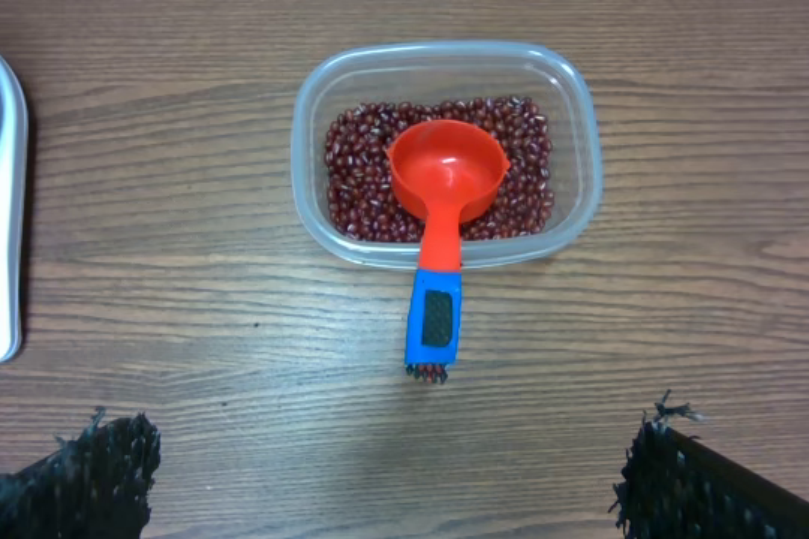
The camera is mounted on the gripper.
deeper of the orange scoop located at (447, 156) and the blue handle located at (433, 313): orange scoop
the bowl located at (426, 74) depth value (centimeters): 27.1
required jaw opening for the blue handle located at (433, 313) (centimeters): 2.2
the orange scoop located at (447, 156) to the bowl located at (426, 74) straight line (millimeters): 49
